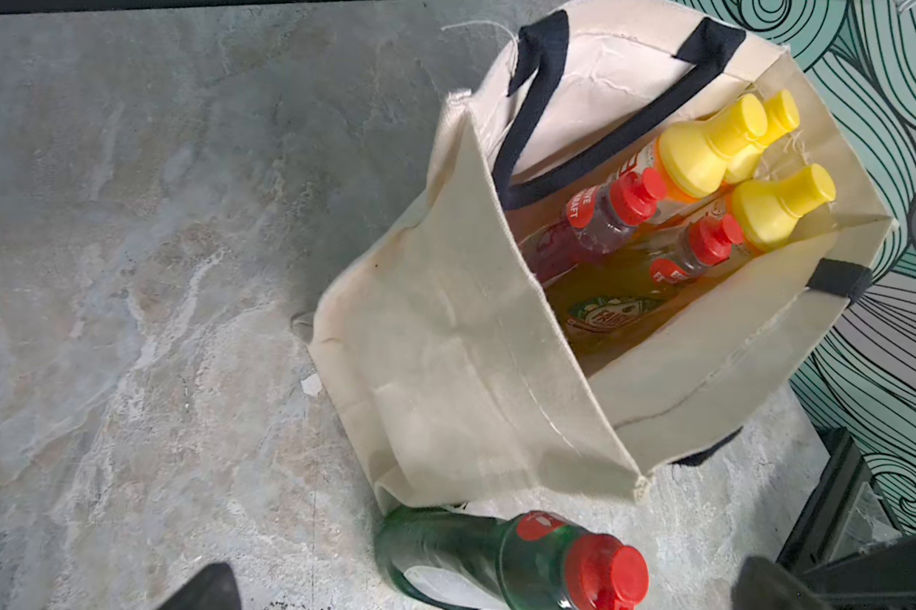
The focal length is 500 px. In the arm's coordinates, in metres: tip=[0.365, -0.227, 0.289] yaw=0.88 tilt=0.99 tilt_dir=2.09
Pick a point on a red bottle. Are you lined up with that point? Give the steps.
Red bottle: pixel (610, 208)
Where the gripper would land if lowered straight down: (277, 548)
Gap right in the image ~ 0.147 m
Gap up in the image ~ 0.184 m
Image right, in the arm's axes = (cos(yaw), sin(yaw)) = (cos(0.88), sin(0.88)) = (0.637, 0.771)
Image up, in the arm's axes = (-sin(yaw), cos(yaw)) = (-0.771, 0.637)
Move = gap right * image right + gap up * image up = 0.147 * (0.637, 0.771) + 0.184 * (-0.771, 0.637) = (-0.048, 0.231) m
Target = tip + move = (0.365, -0.227) + (-0.048, 0.231) = (0.317, 0.004) m
Distance to move = sqrt((-0.048)**2 + 0.231**2) = 0.236 m
Lined up (within 0.02 m)? 0.236 >= 0.02, so no
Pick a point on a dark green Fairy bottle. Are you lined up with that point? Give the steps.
Dark green Fairy bottle: pixel (531, 563)
Where the gripper would land if lowered straight down: (277, 548)
Gap right in the image ~ 0.088 m
Gap up in the image ~ -0.005 m
Image right, in the arm's axes = (cos(yaw), sin(yaw)) = (cos(0.88), sin(0.88)) = (0.637, 0.771)
Image up, in the arm's axes = (-sin(yaw), cos(yaw)) = (-0.771, 0.637)
Move = gap right * image right + gap up * image up = 0.088 * (0.637, 0.771) + (-0.005) * (-0.771, 0.637) = (0.060, 0.065) m
Target = tip + move = (0.365, -0.227) + (0.060, 0.065) = (0.425, -0.162) m
Distance to move = sqrt(0.060**2 + 0.065**2) = 0.088 m
Lined up (within 0.02 m)? 0.088 >= 0.02, so no
